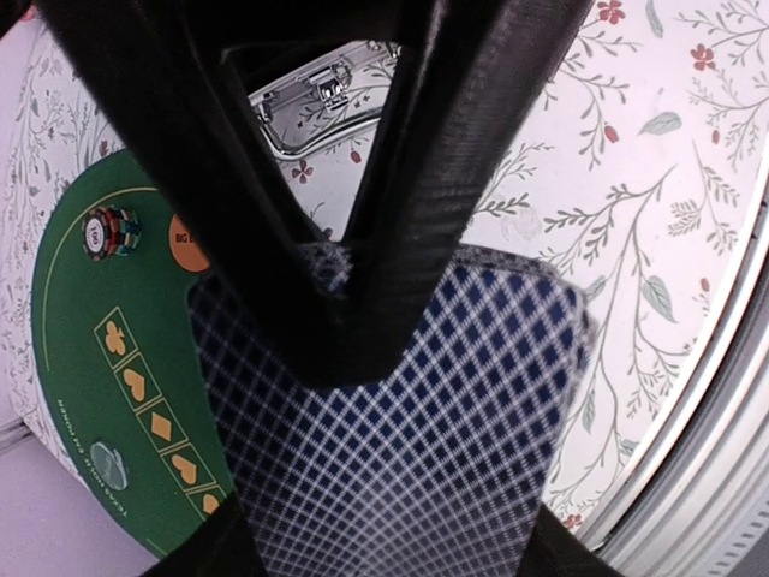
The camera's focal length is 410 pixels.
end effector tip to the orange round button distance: 0.244 meters
